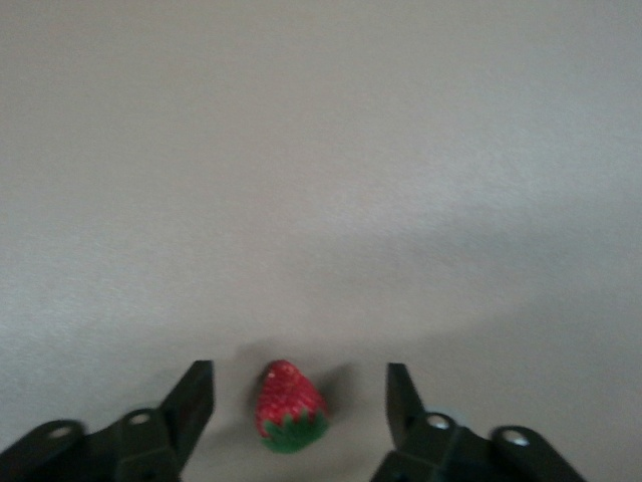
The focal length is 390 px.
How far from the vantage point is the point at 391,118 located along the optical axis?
0.20 m

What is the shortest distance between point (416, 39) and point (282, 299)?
152 mm

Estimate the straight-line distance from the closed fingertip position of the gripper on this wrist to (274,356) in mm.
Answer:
22

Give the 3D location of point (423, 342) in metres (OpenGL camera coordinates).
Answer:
(0.048, -0.047, -0.187)

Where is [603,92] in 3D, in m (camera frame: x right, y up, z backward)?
(0.154, 0.084, -0.213)

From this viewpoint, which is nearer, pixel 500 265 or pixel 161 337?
pixel 161 337

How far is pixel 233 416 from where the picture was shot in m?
0.17

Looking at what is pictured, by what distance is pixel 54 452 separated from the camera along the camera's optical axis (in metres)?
0.10

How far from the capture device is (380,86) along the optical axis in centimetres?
19.9

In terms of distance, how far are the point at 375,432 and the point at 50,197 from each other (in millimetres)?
184

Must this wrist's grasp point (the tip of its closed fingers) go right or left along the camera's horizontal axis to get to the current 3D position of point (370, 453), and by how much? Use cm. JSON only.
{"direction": "right", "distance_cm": 3.2}

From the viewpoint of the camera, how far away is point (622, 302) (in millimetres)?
201

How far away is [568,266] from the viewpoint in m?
0.20

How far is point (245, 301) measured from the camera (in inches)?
7.10

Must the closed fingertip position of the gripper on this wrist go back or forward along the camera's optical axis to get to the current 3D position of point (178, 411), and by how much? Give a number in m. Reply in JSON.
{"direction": "back", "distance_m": 0.045}

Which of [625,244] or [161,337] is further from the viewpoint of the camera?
[625,244]

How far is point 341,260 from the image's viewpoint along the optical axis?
0.614ft

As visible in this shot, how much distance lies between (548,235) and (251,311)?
0.511 ft

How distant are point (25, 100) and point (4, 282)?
84 mm

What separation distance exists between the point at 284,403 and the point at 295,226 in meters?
0.08

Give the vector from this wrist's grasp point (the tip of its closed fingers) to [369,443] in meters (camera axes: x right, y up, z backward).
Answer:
(0.031, -0.030, -0.015)

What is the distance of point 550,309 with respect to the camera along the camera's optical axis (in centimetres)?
19.6

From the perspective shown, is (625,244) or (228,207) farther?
(625,244)

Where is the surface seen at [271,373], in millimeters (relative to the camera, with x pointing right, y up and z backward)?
(-23, -56, -170)

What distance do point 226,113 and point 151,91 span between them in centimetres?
3.7
